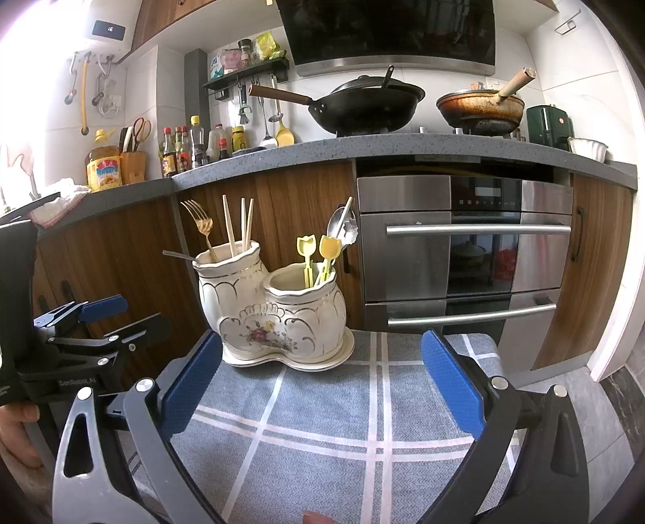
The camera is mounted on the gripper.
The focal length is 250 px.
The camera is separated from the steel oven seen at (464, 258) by 49 centimetres.
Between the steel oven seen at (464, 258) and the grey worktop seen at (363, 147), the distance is 33 centimetres.
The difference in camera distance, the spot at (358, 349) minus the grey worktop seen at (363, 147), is -11 centimetres.
